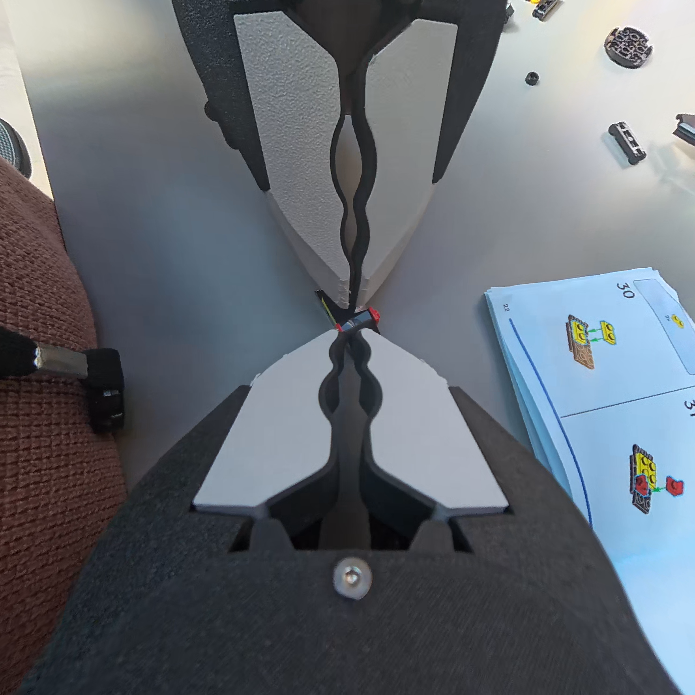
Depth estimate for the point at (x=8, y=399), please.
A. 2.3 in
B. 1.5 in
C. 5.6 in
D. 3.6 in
D
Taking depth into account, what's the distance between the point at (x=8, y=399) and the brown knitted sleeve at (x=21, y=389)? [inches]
0.2 in
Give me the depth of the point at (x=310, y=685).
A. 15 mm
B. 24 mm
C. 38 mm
C
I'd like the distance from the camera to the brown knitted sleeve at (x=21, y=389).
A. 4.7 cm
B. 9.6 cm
B
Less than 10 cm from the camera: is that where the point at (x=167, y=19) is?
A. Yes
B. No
B
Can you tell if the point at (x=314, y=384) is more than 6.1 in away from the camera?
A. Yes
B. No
B
